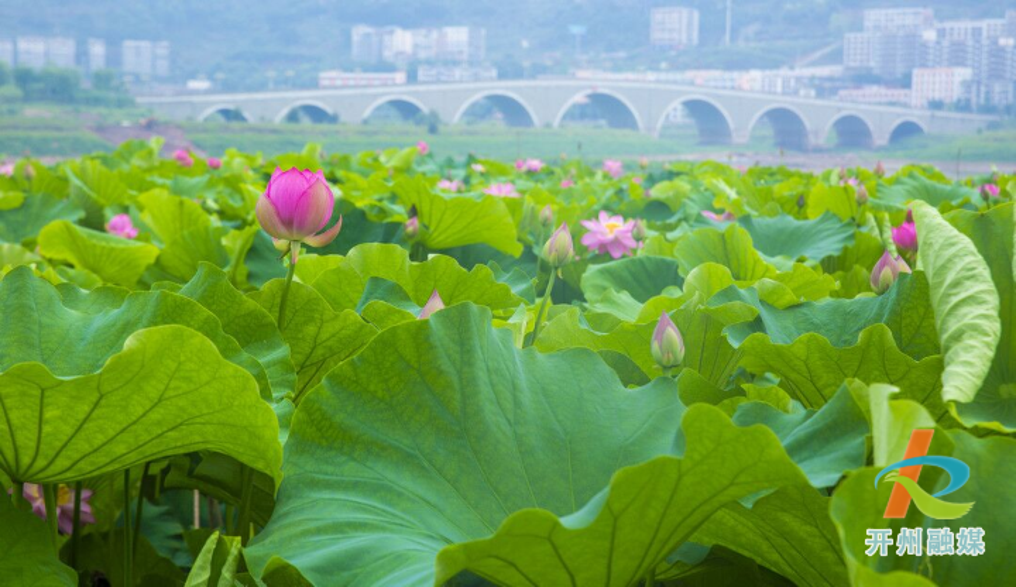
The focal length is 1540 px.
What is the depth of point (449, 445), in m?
2.408
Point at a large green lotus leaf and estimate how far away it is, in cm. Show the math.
Pixel: (844, 316)
Opposite edges: (709, 302), (934, 322)
Size in pixels = √((934 − 709)² + (322 − 302)²) = 226 px
Actual size ≈ 36.0 cm
Depth = focal length × actual size ÷ size in pixels = 1540 × 36.0 ÷ 226 = 245.3 cm
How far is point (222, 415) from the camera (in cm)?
240.3
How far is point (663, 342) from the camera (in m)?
2.448
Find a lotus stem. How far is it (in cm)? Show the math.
Pixel: (288, 282)
Opposite edges: (280, 329), (297, 243)
Size in pixels = √((297 − 280)² + (329 − 243)²) = 88 px
Actual size ≈ 14.0 cm
Depth = focal length × actual size ÷ size in pixels = 1540 × 14.0 ÷ 88 = 245.0 cm
